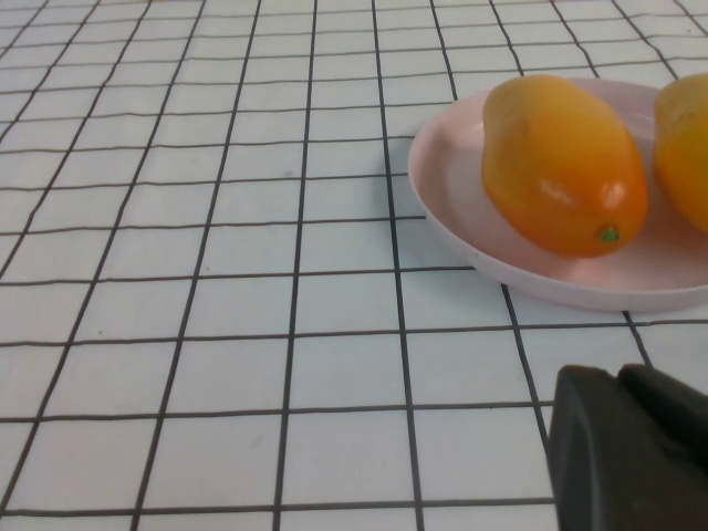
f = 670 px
I'd like the distance from the camera to the fruit. Report lengths in centimetres. Roughly is fine. Format: JSON
Answer: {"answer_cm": 28}
check: width of the fruit < 20 cm? Format: JSON
Answer: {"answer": true}
